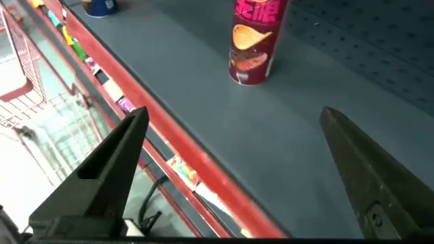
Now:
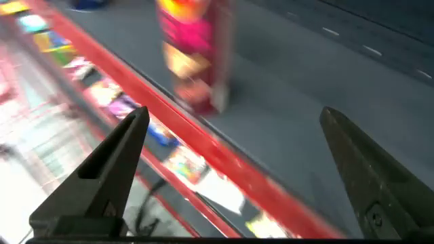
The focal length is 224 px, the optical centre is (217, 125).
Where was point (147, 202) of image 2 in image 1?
[152, 194]
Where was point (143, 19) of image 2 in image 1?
[150, 26]
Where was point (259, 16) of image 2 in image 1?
hidden
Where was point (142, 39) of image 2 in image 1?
[147, 46]
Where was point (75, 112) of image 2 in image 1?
[89, 103]
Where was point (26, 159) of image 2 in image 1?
[42, 144]
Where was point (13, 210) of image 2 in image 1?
[29, 191]
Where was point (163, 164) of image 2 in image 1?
[165, 161]
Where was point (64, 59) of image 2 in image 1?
[80, 53]
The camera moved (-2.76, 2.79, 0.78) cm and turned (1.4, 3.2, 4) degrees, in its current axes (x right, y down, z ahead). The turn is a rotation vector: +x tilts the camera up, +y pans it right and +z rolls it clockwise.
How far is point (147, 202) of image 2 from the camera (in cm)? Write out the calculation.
Same point in image 1: (152, 194)
Lens distortion: small
With the camera's turn undone = (152, 194) rotated by (-1.4, -3.2, -4) degrees = (143, 206)
Shift in x = 143 - 147 = -4 px, too small to triangulate
Depth by eye ≈ 111.5 cm
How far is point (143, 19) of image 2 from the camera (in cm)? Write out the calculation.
Same point in image 1: (150, 26)
Lens distortion: small
With the camera's turn undone = (150, 26) rotated by (-1.4, -3.2, -4) degrees = (130, 36)
Shift in y = 36 - 19 = 17 px
Pixels from centre = 36 - 125 = -89 px
Depth = (focal length * move down - pixels from centre * move ahead) / shift = (224 * 2.79 - (-89) * 0.78) / 17 = (624.96 - (-69.42)) / 17 = 694.38 / 17 = 40.8 cm
